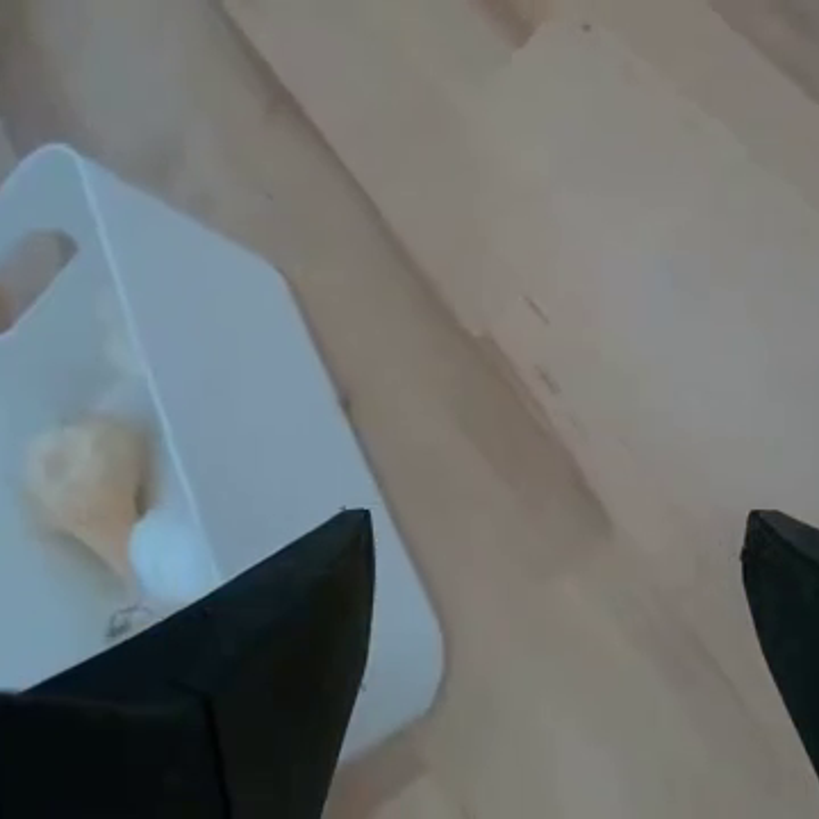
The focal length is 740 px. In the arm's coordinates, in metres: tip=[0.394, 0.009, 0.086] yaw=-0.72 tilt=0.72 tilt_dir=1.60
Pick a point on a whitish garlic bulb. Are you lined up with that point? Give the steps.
Whitish garlic bulb: pixel (89, 462)
Where the gripper would land, going straight down: (729, 533)
Offset right in the image ≈ -0.209 m
Offset up in the image ≈ 0.023 m
Image right, in the arm's axes = (cos(yaw), sin(yaw)) = (cos(-0.72), sin(-0.72)) = (0.752, -0.659)
Image up, in the arm's axes = (-sin(yaw), cos(yaw)) = (0.659, 0.752)
Move = offset right × image right + offset up × image up = -0.209 × (0.752, -0.659) + 0.023 × (0.659, 0.752) = (-0.142, 0.155) m
New position = tip + move = (0.394, 0.009) + (-0.142, 0.155) = (0.252, 0.164) m
Length of the move = √((-0.142)² + 0.155²) = 0.210 m
Lined up (within 0.02 m)? 0.210 ≥ 0.02, so no
